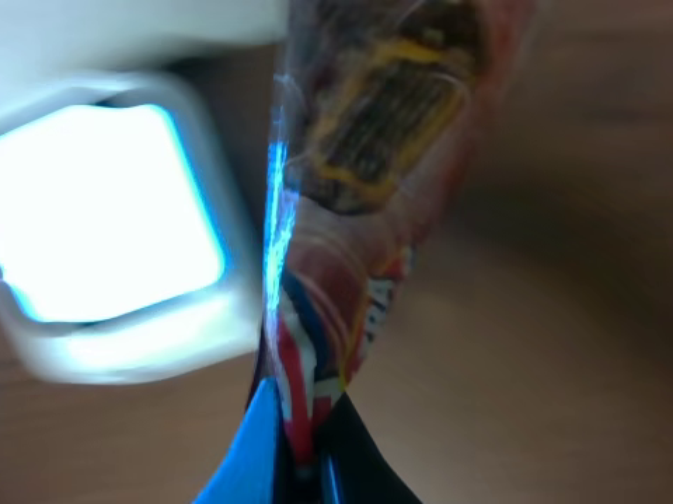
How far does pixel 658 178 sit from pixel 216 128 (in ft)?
0.738

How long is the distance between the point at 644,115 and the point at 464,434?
0.179m

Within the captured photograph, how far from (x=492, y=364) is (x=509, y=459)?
0.142ft

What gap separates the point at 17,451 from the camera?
23.1cm

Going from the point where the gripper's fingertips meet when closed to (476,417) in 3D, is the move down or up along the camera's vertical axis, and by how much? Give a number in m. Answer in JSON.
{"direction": "down", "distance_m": 0.044}

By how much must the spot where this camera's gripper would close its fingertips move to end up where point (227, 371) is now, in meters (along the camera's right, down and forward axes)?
(-0.047, 0.028, 0.137)

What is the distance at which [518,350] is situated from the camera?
224 mm

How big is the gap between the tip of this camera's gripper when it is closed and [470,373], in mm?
151

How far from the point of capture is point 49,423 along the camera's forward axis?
0.233m

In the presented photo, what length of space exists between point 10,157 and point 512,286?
11.58 inches

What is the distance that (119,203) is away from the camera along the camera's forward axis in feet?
0.815

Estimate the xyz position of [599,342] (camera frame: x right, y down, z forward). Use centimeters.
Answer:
(12.1, 4.2, 22.3)

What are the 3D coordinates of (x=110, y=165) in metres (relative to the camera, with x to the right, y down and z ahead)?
(-0.132, -0.050, 0.252)

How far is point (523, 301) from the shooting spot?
228 mm

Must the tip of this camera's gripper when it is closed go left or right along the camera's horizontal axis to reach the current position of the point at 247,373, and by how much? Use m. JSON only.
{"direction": "left", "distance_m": 0.036}

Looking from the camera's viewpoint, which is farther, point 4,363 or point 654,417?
point 4,363

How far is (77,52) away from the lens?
0.730ft

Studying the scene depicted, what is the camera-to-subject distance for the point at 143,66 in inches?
9.86

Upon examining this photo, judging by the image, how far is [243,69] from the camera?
256 mm

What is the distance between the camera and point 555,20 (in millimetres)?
247

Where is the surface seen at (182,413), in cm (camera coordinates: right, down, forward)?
(-8.0, 8.4, 22.9)

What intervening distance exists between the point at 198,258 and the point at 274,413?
17.7 centimetres

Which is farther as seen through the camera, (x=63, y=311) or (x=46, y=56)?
(x=63, y=311)

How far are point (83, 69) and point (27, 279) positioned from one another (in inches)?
4.86
